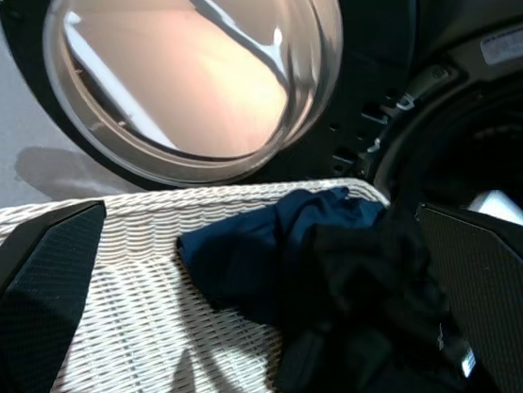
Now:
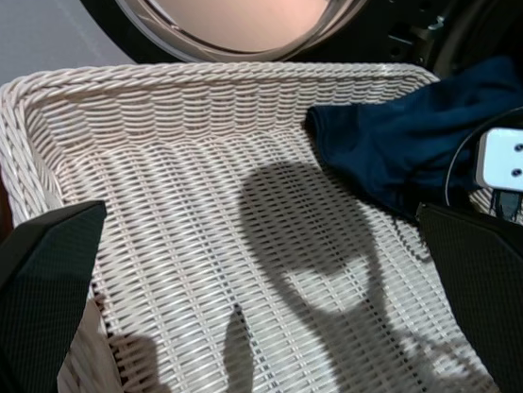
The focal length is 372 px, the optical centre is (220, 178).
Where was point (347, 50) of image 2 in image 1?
[295, 164]
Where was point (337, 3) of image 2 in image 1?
[287, 126]
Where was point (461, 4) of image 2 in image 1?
[394, 133]
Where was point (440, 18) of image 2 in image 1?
[377, 140]
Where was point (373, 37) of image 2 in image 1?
[318, 155]
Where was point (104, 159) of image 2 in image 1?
hidden
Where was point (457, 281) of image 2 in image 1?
on the gripper
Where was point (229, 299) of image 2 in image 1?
out of view
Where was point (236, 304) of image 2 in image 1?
out of view
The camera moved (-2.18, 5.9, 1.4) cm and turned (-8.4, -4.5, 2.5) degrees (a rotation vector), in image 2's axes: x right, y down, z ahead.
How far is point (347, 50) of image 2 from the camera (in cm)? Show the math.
Same point in image 1: (295, 164)
Lens distortion: small
Corrected for the turn = (295, 164) rotated by (8.4, 4.5, -2.5) degrees = (326, 104)
Shift in y = 104 - 50 = 54 px
Pixels from centre = 104 - 178 = -74 px
Depth = (focal length × move down - pixels from centre × move ahead) / shift = (372 × 5.9 - (-74) × 1.4) / 54 = (2194.8 - (-103.6)) / 54 = 2298.4 / 54 = 42.6 cm
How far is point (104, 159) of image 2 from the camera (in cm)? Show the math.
Same point in image 1: hidden, so can't triangulate
Depth by eye ≈ 27.7 cm
